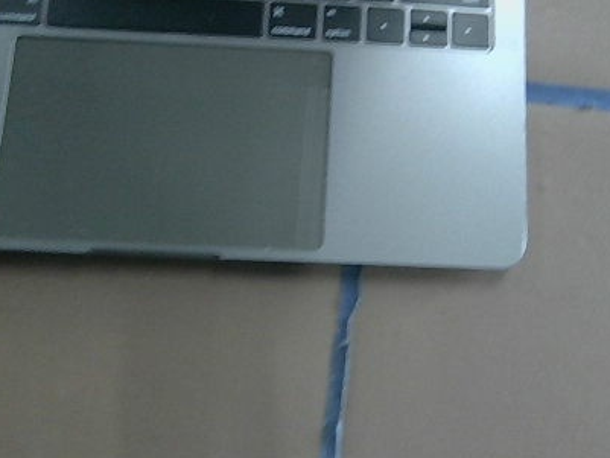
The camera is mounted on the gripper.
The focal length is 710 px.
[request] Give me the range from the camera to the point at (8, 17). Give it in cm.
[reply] Somewhere near 30.6cm.
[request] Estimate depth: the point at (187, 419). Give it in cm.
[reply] I'd say 28.6cm.
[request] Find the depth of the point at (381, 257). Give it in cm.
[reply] 29.4cm.
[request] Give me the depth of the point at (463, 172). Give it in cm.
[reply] The camera is 30.0cm from the point at (463, 172).
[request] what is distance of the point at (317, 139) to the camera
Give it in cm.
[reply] Around 30.2cm.
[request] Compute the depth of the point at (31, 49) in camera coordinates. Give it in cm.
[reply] Maybe 30.5cm.
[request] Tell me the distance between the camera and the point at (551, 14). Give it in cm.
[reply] I'd say 31.7cm.
